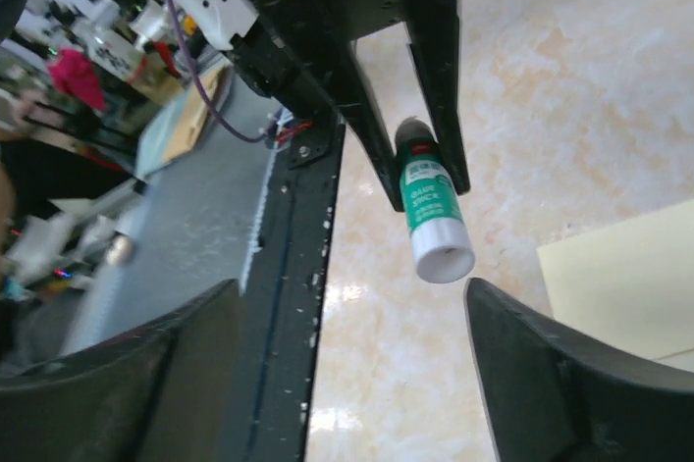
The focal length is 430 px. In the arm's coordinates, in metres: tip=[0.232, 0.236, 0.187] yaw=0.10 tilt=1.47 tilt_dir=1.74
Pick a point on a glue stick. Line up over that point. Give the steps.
Glue stick: at (442, 246)
Spot straight below the gripper: (518, 386)
Offset right in the picture ≈ 0.036 m (measured parallel to the ground, though from here the point appears left of the landing spot)
Offset up in the picture ≈ 0.002 m
Picture right, in the arm's axes = (cos(yaw), sin(yaw)) = (cos(0.10), sin(0.10)) = (0.995, 0.100)
Picture up, in the arm's axes = (-sin(yaw), cos(yaw)) = (-0.100, 0.995)
Move = offset right × picture right + offset up × picture up = 0.036 × (0.995, 0.100) + 0.002 × (-0.100, 0.995) = (0.036, 0.006) m
Target = tip + move = (0.232, 0.236) + (0.036, 0.006) = (0.268, 0.242) m
Length of the move = √(0.036² + 0.006²) = 0.036 m
Lined up before moving (within 0.02 m)? 0.036 ≥ 0.02, so no
